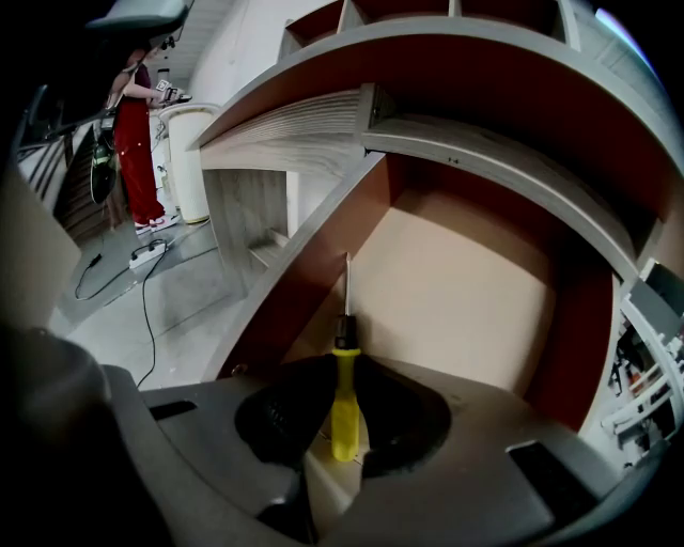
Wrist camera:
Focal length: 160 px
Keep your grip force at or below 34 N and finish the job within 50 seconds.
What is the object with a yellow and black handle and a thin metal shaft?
A screwdriver
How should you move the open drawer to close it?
Push it in slowly and straight
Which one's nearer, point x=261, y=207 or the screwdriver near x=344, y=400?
The screwdriver near x=344, y=400
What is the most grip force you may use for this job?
You may use at most 34 N of grip force.
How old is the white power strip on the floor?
Can't tell from the photo
